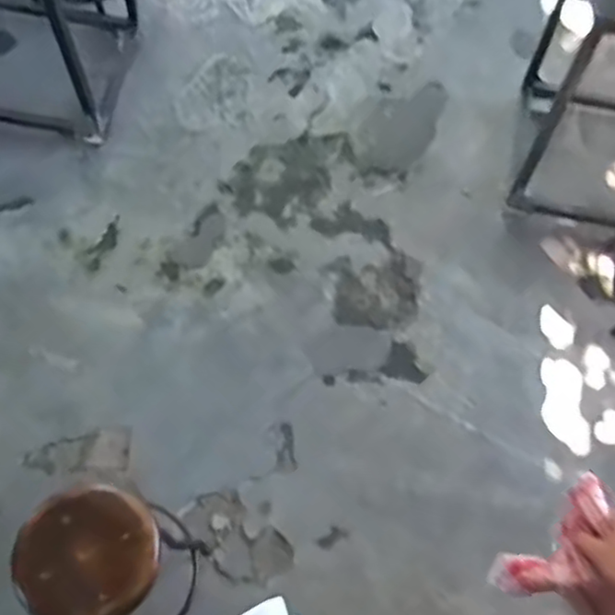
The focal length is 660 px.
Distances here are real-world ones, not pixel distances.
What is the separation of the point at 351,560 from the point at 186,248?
0.903 m

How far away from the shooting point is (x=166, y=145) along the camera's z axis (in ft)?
6.340

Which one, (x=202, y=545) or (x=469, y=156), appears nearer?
(x=202, y=545)

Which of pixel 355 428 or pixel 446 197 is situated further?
pixel 446 197

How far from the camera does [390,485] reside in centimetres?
151.1

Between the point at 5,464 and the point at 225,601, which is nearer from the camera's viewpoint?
the point at 225,601

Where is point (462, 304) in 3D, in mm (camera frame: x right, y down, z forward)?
(386, 0, 1689)

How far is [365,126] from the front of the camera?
196.8 cm

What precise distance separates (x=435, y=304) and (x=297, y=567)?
728mm

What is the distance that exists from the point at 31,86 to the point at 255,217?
0.760m

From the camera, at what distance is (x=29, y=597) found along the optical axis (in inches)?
39.74

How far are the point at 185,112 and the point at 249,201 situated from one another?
0.365 m

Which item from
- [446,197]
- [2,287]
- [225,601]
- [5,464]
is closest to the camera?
[225,601]

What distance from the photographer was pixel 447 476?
1.516 metres

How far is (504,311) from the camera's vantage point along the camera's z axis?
169.8cm

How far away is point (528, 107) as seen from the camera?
6.523ft

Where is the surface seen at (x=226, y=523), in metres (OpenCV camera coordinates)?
(-0.184, 0.490, 1.437)

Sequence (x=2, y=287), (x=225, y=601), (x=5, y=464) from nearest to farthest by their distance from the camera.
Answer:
1. (x=225, y=601)
2. (x=5, y=464)
3. (x=2, y=287)

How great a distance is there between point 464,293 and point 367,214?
1.114 ft

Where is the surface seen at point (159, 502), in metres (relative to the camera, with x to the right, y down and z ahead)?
(-0.336, 0.445, 1.447)

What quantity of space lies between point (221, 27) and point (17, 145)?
0.711 metres

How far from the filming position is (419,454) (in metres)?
1.543

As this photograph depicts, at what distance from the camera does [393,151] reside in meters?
1.929
